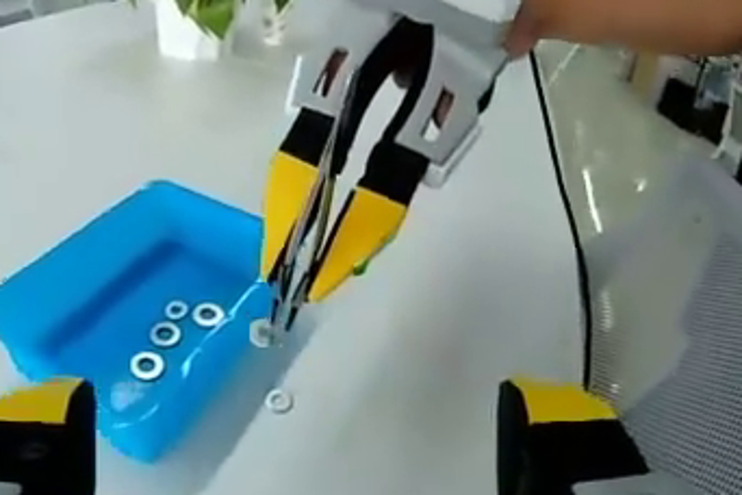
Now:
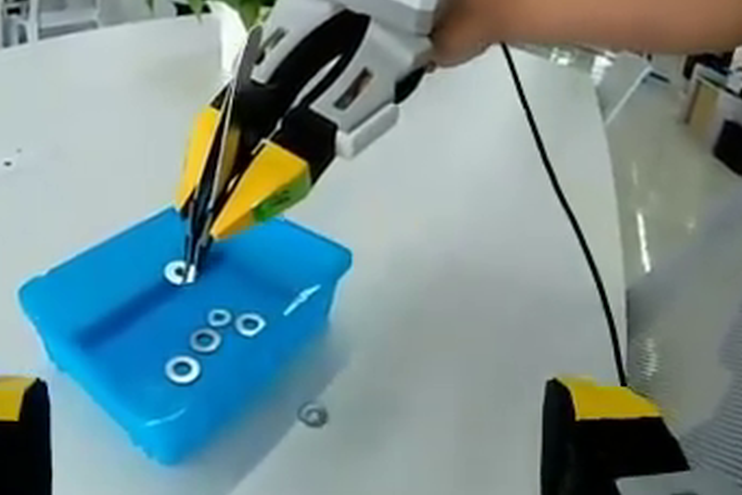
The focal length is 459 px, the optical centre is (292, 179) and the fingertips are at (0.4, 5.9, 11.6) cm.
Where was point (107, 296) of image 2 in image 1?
[66, 299]
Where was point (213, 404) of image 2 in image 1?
[183, 399]
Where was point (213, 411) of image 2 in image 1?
[183, 405]
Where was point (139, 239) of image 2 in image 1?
[92, 238]
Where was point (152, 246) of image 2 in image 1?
[105, 244]
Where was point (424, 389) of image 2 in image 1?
[386, 369]
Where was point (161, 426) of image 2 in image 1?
[135, 425]
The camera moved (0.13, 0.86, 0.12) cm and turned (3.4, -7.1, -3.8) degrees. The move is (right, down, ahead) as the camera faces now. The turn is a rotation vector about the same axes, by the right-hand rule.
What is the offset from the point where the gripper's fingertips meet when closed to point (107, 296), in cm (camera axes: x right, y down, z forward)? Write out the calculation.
Match in image 1: (66, 299)
Lens distortion: too large to triangulate
Depth by eye ≈ 26.6 cm
Right of the camera ≈ -11.7 cm
Down from the camera ≈ 7.4 cm
Offset = (right, down, depth) - fingertips = (-11.7, 7.4, 26.6) - (0.4, 5.9, 11.6) = (-12.1, 1.5, 15.0) cm
Is that point where the fingertips would close? no
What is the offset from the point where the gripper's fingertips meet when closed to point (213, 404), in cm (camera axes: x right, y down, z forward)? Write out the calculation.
Match in image 1: (183, 399)
Lens distortion: large, but it has little effect on this depth
Without the rotation = (183, 399) rotated by (-3.4, 7.1, 3.8) degrees = (224, 422)
Parallax in y = 422 - 404 = 18 px
Pixels from centre = 422 - 179 = 243 px
Depth = (focal length * move down - pixels from centre * move ahead) / parallax = (459 * 0.86 - 243 * 0.12) / 18 = (394.74 - 29.16) / 18 = 365.58 / 18 = 20.3 cm
Right of the camera ≈ -3.8 cm
Down from the camera ≈ 11.0 cm
Offset = (right, down, depth) - fingertips = (-3.8, 11.0, 20.3) - (0.4, 5.9, 11.6) = (-4.2, 5.1, 8.7) cm
Is that point where the fingertips would close? no
